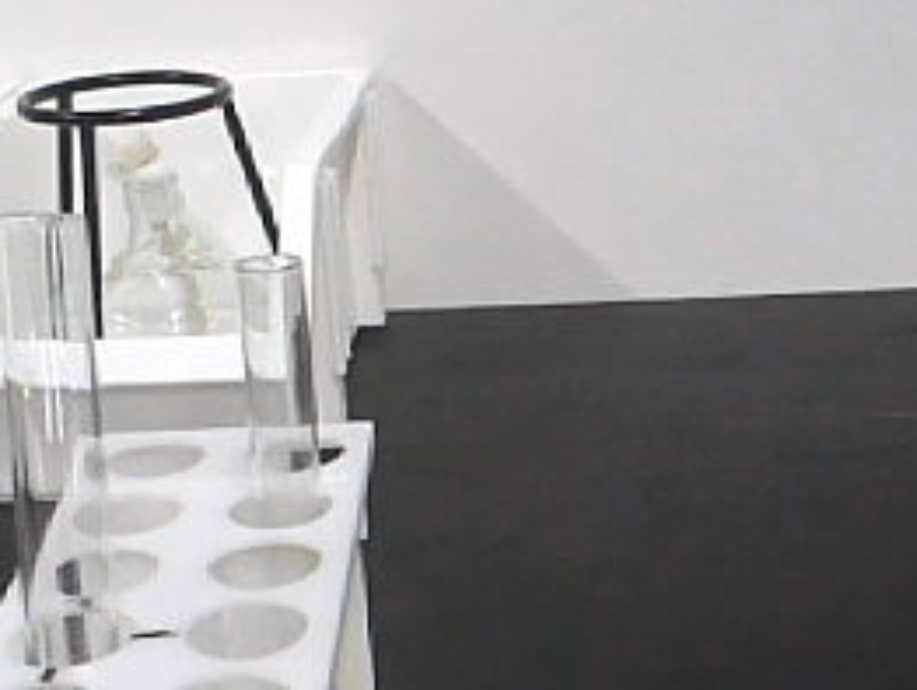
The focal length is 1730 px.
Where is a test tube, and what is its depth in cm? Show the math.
Location: (61, 488)
Edge pixels: (34, 216), (74, 663)
Size in pixels = √((74 - 34)² + (663 - 216)²) = 449 px
Actual size ≈ 8.2 cm
Depth = focal length · actual size / size in pixels = 1730 · 8.2 / 449 = 31.6 cm
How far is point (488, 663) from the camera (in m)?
0.512
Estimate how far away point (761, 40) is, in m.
0.761
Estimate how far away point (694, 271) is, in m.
0.806
